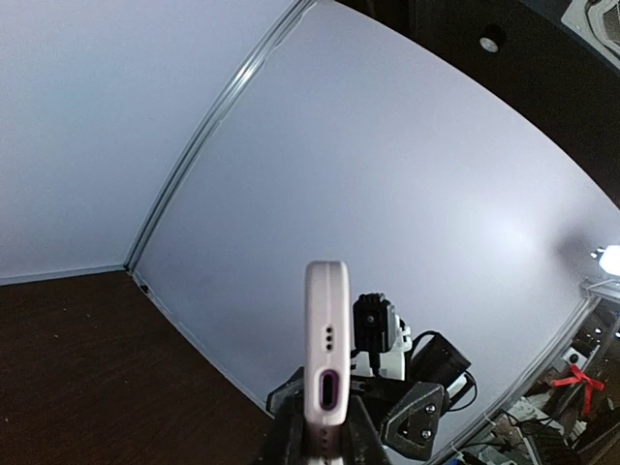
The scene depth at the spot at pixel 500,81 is 216.0 centimetres.
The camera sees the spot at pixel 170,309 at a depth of 87.0 centimetres.
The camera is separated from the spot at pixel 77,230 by 64.0 centimetres.
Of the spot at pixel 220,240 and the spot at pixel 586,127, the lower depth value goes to the spot at pixel 220,240.
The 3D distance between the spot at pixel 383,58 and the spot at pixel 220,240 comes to 61.9 centimetres.
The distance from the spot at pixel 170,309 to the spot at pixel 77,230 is 35.4 centimetres.
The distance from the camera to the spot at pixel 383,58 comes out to 70.3 centimetres.
